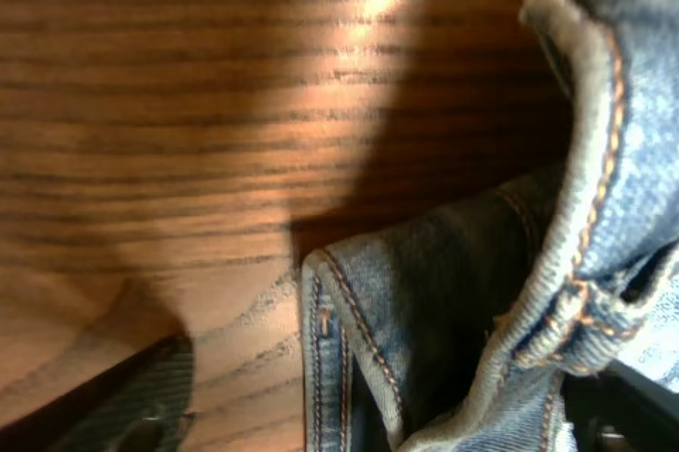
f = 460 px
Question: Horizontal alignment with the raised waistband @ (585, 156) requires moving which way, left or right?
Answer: Right

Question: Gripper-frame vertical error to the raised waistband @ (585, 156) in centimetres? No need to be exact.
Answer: 5cm up

